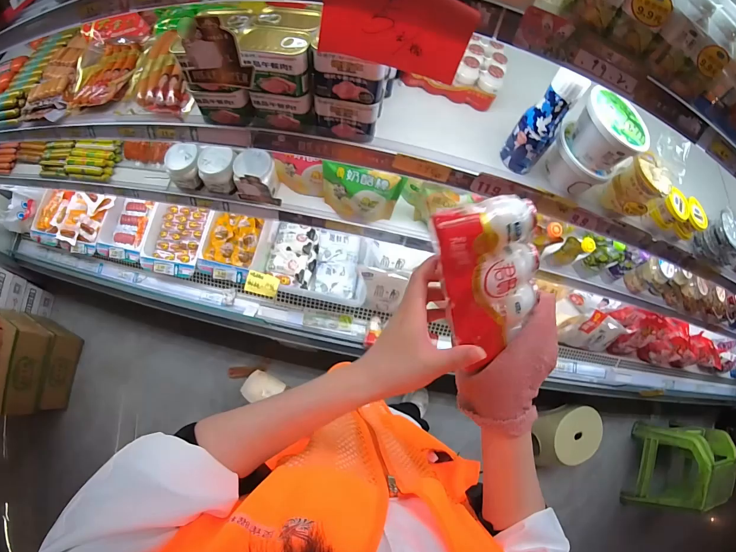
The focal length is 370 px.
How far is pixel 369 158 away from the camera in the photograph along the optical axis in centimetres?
55.3

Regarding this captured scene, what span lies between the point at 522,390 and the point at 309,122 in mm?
453

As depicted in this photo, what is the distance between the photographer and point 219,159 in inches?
27.44

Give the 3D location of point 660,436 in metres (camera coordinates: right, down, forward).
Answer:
(1.356, 0.719, 1.149)

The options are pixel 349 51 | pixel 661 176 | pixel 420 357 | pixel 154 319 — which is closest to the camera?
pixel 420 357

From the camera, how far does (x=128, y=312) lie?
1.10 meters

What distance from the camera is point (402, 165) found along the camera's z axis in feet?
1.81

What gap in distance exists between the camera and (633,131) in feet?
1.29

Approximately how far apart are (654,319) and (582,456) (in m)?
0.57

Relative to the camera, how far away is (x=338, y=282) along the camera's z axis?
3.343 feet

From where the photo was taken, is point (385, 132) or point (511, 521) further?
point (385, 132)

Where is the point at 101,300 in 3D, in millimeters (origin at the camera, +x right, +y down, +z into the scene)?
(-947, 75, 1042)

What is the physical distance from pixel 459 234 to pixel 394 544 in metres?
0.24

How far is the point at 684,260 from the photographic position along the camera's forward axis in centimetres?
56.1

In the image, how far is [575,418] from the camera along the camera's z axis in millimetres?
1120

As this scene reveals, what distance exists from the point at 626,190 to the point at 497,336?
1.329 ft

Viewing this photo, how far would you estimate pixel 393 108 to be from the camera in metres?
0.57

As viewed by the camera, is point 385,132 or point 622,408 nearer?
point 385,132

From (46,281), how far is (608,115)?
164.3 centimetres

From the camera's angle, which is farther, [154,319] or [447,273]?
[154,319]

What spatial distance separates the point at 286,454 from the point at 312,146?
437mm

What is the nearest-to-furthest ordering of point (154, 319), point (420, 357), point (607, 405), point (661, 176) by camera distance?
1. point (420, 357)
2. point (661, 176)
3. point (154, 319)
4. point (607, 405)

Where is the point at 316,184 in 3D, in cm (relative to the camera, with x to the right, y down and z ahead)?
(-10.8, -19.5, 75.4)
